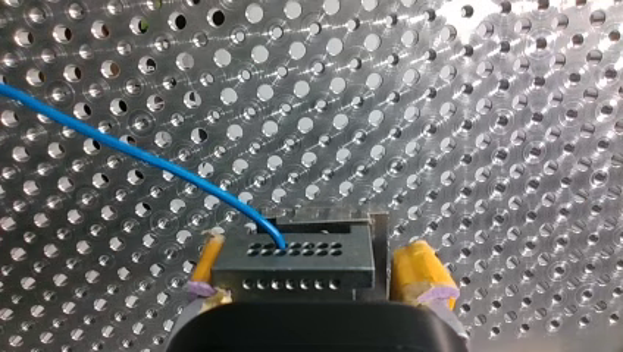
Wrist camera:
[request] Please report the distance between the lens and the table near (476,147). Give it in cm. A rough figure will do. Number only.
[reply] 26
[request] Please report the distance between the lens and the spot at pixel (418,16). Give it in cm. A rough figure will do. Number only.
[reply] 23
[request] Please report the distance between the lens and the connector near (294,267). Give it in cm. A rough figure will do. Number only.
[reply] 12
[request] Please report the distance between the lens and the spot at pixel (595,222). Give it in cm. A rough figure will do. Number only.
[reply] 27
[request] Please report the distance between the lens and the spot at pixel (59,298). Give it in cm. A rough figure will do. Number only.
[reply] 28
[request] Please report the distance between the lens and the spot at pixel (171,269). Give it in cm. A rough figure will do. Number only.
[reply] 27
